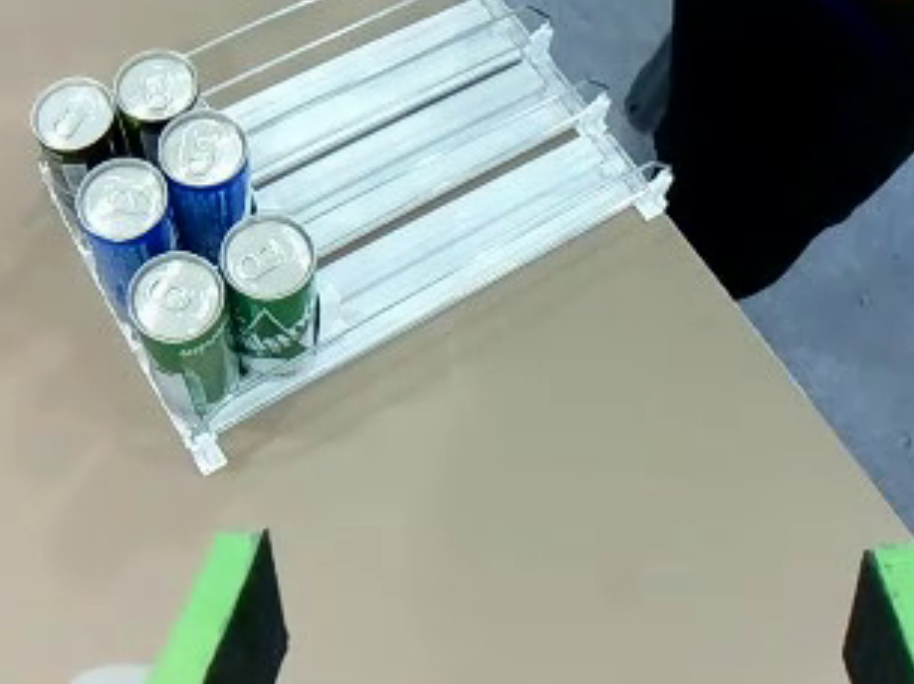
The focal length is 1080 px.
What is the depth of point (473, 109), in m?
0.79
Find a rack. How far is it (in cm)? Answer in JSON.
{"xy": [413, 120], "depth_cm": 77.8}
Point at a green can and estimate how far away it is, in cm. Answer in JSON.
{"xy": [174, 300], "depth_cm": 54.4}
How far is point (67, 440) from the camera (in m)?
0.63
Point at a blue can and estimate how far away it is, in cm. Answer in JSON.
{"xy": [201, 147], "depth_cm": 58.4}
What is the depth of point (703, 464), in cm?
70.7
